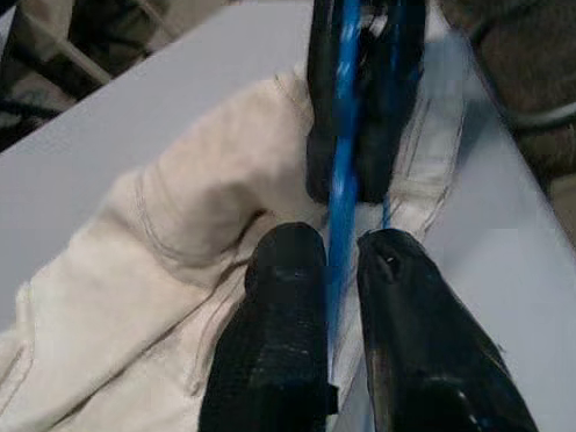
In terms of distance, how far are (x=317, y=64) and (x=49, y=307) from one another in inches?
14.61

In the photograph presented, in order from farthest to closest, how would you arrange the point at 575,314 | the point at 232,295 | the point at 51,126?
1. the point at 51,126
2. the point at 232,295
3. the point at 575,314

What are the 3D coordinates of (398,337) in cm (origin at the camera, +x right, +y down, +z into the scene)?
(1.5, 1.7, 6.4)

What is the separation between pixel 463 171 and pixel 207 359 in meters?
0.219

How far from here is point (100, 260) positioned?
1.293 feet

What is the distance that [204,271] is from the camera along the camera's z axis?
13.17 inches

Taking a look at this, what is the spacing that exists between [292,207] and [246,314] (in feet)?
0.757

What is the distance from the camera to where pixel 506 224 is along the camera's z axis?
298 mm

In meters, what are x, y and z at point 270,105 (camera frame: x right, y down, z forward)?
(-0.011, -0.067, 0.288)

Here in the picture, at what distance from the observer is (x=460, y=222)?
1.026 ft

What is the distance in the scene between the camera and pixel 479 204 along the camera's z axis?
1.024 feet

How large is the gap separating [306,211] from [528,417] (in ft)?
0.822

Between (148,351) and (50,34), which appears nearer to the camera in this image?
(148,351)

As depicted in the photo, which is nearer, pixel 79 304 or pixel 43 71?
pixel 79 304

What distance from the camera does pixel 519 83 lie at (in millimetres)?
675

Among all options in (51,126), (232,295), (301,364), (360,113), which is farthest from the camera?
(51,126)

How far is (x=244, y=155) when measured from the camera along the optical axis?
0.287 meters

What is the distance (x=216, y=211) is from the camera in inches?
12.00

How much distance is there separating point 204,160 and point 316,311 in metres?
0.239

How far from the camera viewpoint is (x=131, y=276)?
0.365 metres

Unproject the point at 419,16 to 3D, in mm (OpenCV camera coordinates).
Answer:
(41, -62, 146)

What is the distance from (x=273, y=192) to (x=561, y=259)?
17.6 cm
